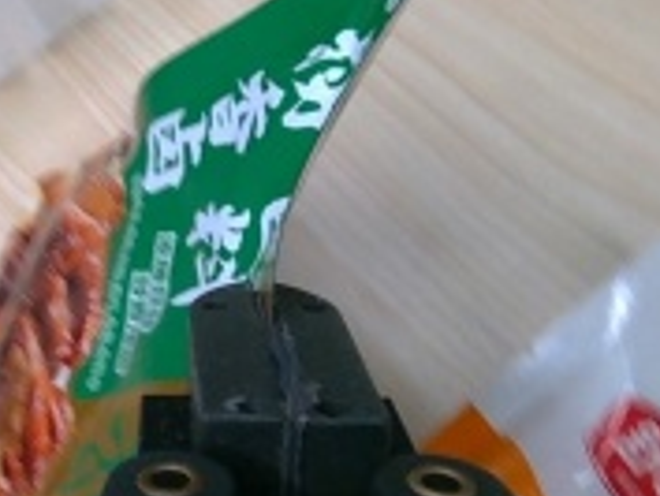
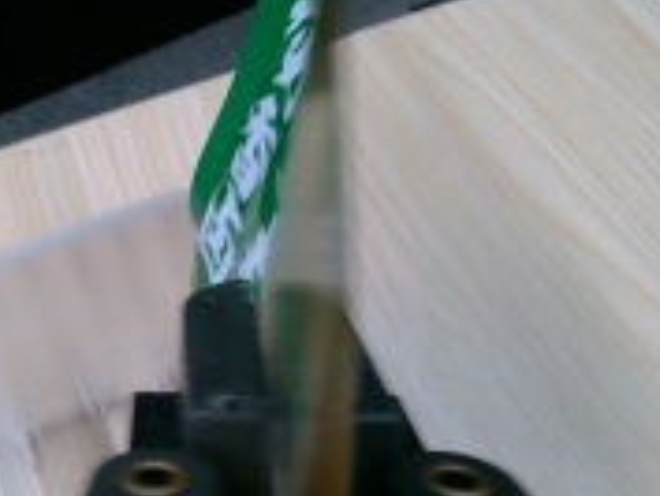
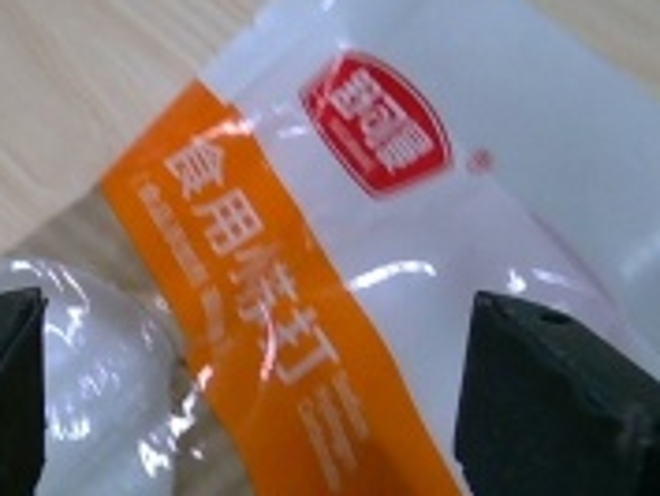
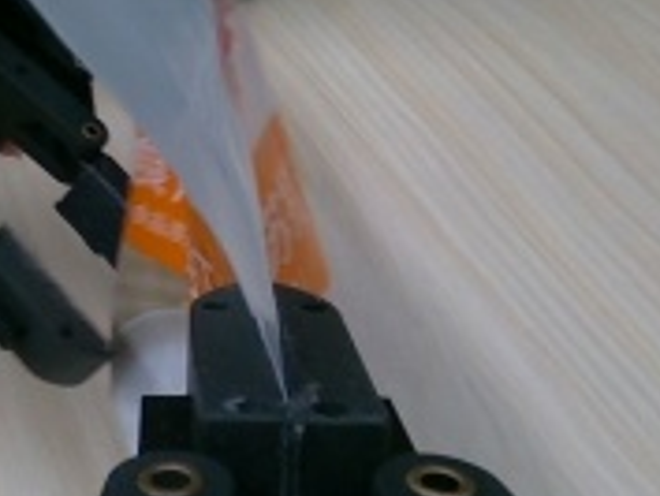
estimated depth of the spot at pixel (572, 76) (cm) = 36.8
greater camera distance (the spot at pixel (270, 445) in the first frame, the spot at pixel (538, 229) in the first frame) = spot at pixel (538, 229) in the first frame
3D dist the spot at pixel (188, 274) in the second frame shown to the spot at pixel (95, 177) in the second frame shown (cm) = 11.6
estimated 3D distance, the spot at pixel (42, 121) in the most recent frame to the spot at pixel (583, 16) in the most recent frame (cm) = 27.1
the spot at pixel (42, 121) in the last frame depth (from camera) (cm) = 20.4
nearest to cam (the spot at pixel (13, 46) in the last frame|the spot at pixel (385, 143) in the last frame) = spot at pixel (13, 46) in the last frame
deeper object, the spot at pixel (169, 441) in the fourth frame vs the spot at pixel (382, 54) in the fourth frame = spot at pixel (382, 54) in the fourth frame
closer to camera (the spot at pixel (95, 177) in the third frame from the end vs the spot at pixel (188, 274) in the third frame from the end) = spot at pixel (188, 274) in the third frame from the end
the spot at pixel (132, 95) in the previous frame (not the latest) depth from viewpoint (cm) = 25.3
